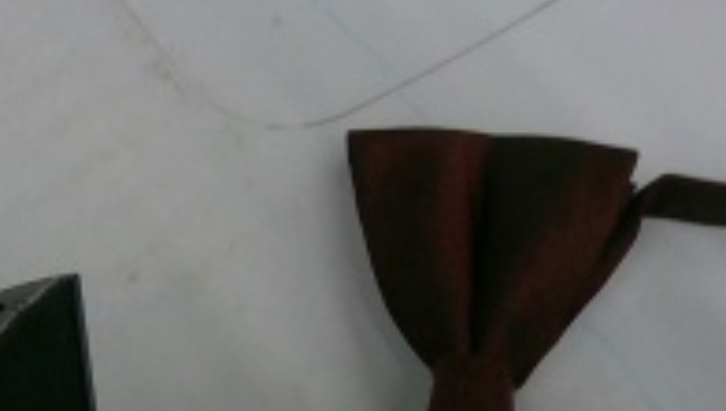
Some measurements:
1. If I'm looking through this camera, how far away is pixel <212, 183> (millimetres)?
166 millimetres.
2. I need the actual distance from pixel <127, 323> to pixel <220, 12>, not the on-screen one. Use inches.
2.9 inches.
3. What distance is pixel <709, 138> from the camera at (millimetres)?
177 millimetres.
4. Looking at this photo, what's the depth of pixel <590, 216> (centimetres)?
15.4 centimetres.
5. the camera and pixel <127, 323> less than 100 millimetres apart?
No.
